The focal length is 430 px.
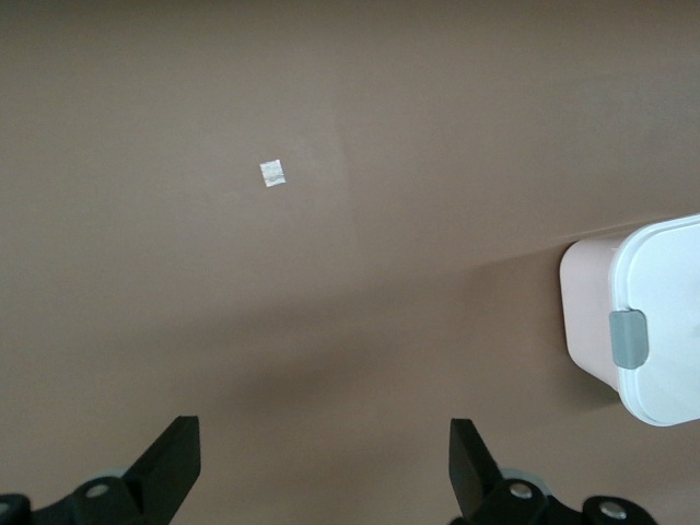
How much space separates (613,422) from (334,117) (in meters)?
0.61

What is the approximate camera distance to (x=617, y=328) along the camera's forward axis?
461 millimetres

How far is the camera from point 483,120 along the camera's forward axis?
1.838 feet

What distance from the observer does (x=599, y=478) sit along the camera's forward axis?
65.1cm

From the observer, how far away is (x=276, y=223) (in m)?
0.53

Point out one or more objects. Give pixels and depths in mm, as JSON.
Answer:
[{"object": "small paper scrap", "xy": [272, 173], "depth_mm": 522}]

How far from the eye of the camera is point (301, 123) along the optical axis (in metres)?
0.52

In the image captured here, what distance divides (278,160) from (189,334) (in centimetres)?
24.2

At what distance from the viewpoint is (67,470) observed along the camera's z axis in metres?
0.52

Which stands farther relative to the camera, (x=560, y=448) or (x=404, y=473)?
(x=560, y=448)

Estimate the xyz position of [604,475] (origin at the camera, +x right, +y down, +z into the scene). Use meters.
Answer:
(0.390, 0.323, 0.652)

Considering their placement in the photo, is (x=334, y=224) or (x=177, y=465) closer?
(x=177, y=465)

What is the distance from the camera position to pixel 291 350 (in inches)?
21.63

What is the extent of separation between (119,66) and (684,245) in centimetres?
66.1

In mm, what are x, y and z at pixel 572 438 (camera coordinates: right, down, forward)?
(331, 258, 635)

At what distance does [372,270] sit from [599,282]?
0.27m

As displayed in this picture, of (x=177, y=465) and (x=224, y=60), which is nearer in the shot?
(x=177, y=465)

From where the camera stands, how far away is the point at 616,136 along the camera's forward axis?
0.59 metres
